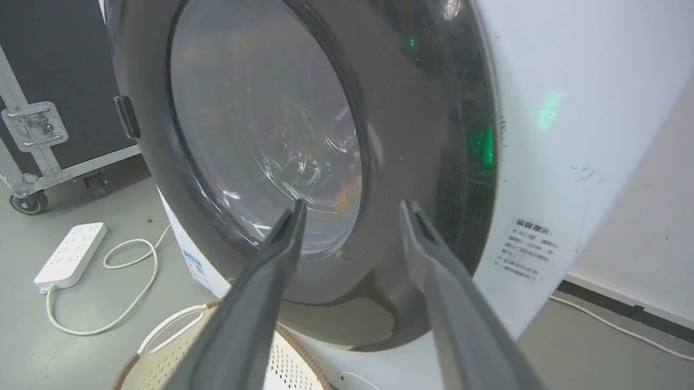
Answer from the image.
1. For this image, is the door seen at x=411, y=136 less than 8 cm away from the camera? (Y/N)
N
2. depth check: pixel x=260, y=179 beyond pixel x=107, y=109? (Y/N)
N
3. Does pixel x=521, y=83 fall at a range of less than 20 cm from the camera? (Y/N)
Y
